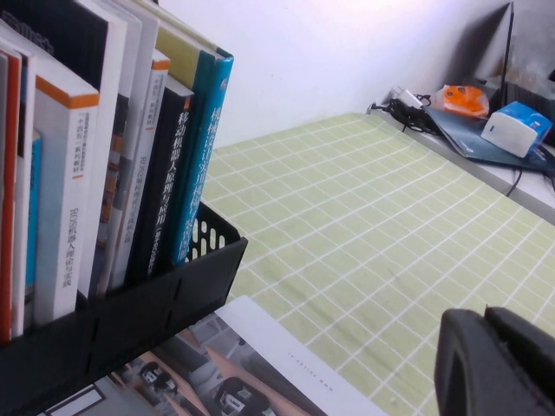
From the viewpoint of this photo, the spot at pixel (89, 243) is 37.9cm away.
The distance separating the spot at pixel (186, 388) and the spot at pixel (89, 243) is roughly 16.4cm.
The spot at pixel (471, 274) is farther from the camera than the spot at pixel (121, 348) by 32.9cm.
The image puts the spot at pixel (16, 73) at a depth of 23.2cm.
Between the spot at pixel (136, 111) and the spot at pixel (264, 109), the one more in the foreground is the spot at pixel (136, 111).
The spot at pixel (186, 388) has a depth from the camera of 46.0cm.
